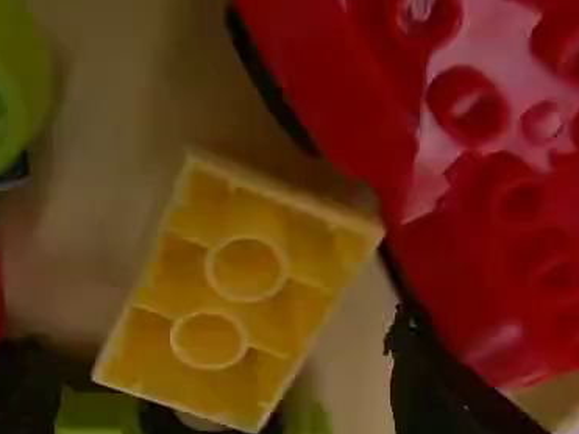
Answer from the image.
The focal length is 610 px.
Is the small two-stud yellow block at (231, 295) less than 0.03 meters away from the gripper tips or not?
yes

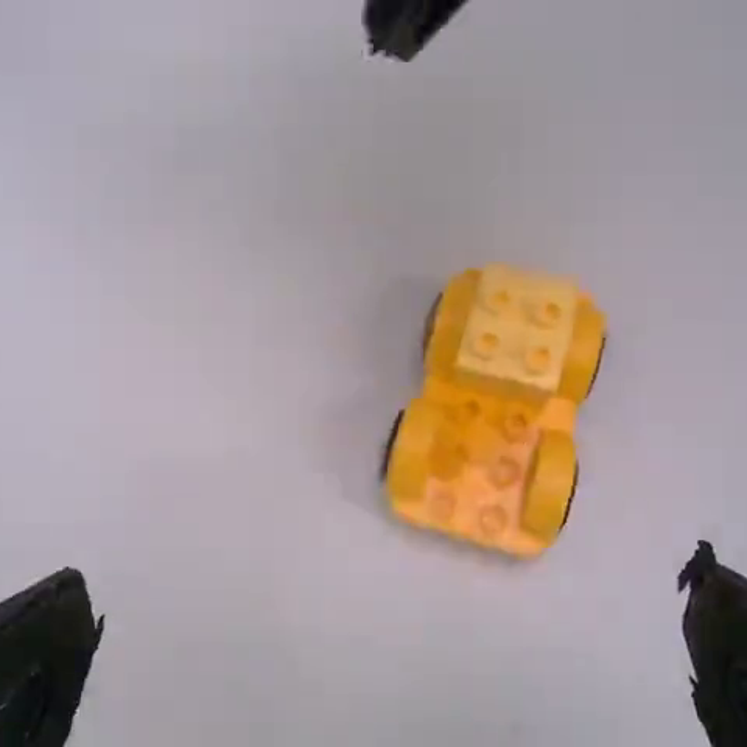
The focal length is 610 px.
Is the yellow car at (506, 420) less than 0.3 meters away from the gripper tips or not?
yes

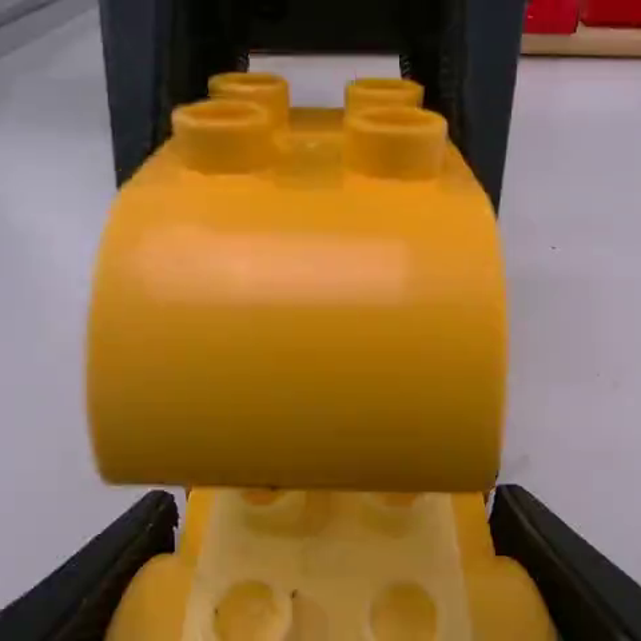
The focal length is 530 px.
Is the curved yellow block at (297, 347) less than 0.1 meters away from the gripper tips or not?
yes

